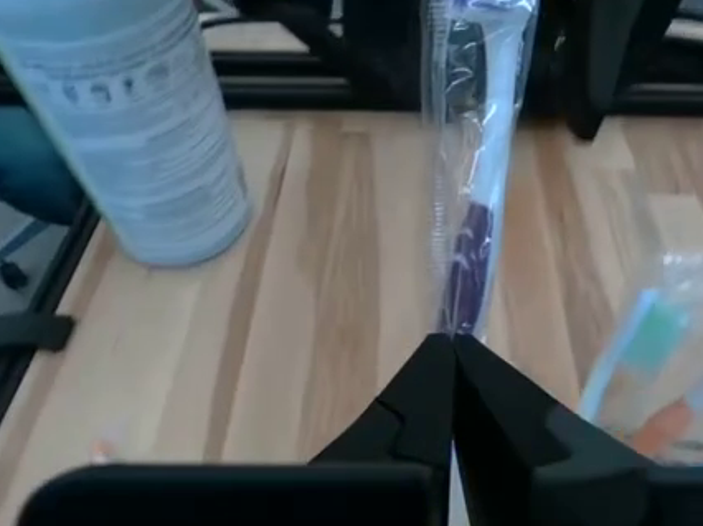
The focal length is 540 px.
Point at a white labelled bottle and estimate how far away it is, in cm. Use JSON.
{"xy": [89, 25], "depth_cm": 26.1}
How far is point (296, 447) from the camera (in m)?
0.324
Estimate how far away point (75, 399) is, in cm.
34.1
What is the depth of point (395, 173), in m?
0.468
